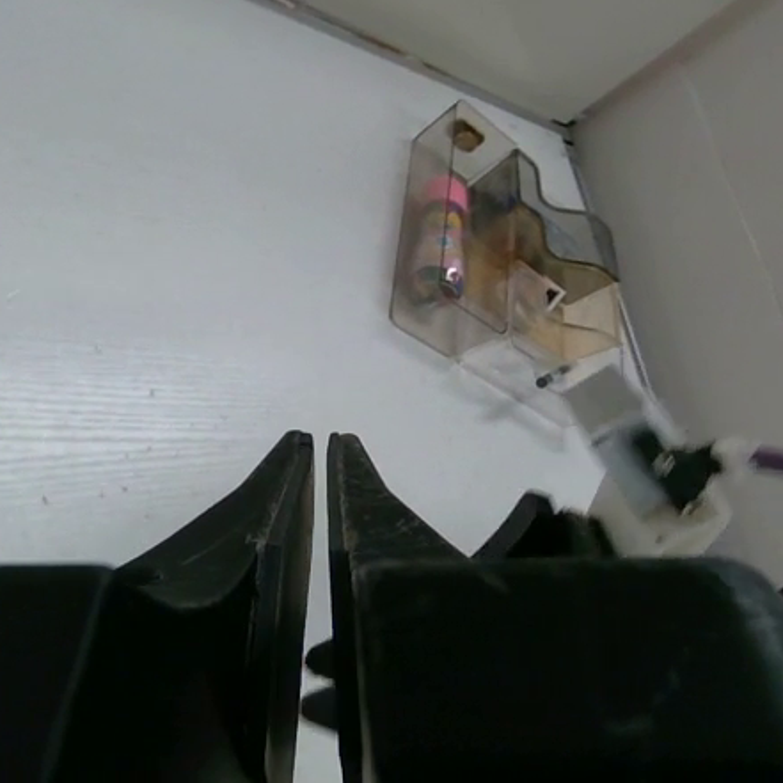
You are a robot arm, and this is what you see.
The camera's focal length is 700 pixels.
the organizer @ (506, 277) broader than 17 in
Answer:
No.
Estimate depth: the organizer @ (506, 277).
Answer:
About 24.0 in.
